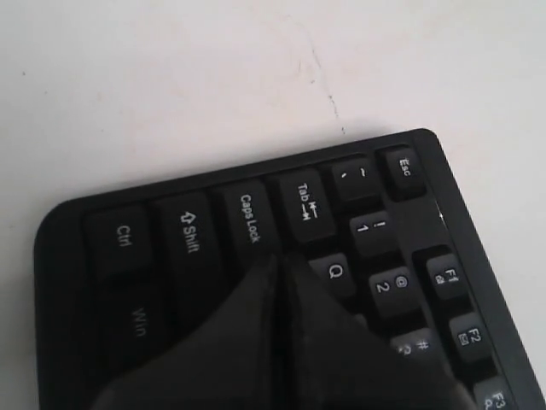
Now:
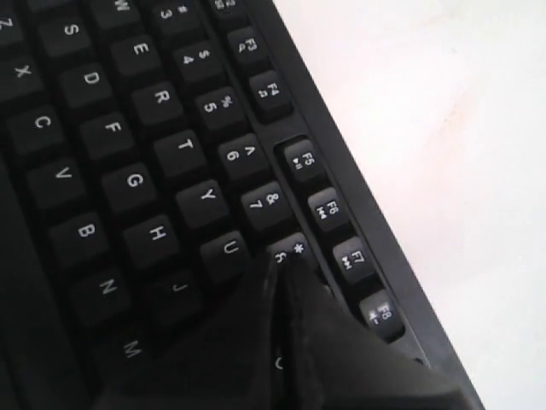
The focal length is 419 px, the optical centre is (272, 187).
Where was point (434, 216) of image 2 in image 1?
out of view
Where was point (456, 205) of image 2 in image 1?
out of view
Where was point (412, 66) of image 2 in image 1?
out of view
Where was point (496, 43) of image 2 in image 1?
out of view
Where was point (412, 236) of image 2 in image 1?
out of view
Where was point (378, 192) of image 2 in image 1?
out of view
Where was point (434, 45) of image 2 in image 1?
out of view
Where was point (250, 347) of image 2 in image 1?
on the gripper
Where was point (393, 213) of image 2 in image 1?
out of view
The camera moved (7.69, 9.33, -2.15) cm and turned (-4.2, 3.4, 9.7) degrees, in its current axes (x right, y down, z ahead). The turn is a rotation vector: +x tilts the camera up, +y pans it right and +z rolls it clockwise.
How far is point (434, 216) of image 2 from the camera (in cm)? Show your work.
Match in image 1: out of view, so can't triangulate
Depth by eye ≈ 18.0 cm
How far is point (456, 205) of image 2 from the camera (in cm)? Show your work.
Match in image 1: out of view, so can't triangulate
Depth by eye ≈ 18.3 cm
